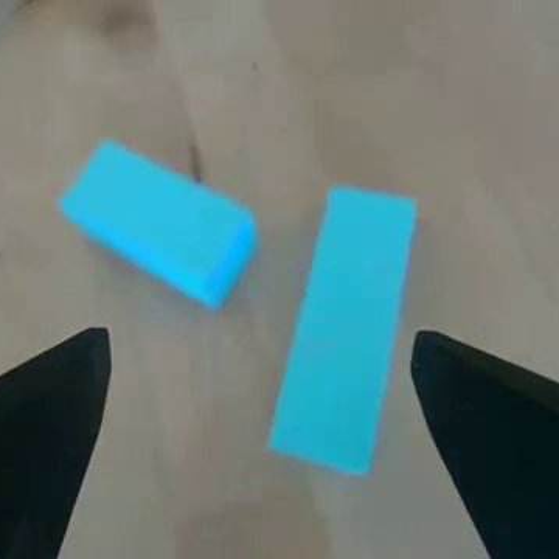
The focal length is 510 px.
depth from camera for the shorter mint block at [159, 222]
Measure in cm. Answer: 17.7 centimeters
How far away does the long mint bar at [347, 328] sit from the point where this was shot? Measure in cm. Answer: 16.6 centimeters
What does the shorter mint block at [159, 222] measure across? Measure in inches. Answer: 1.4 inches
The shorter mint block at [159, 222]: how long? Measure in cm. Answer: 7.0 centimeters
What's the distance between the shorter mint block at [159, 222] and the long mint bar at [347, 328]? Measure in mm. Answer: 73 millimeters
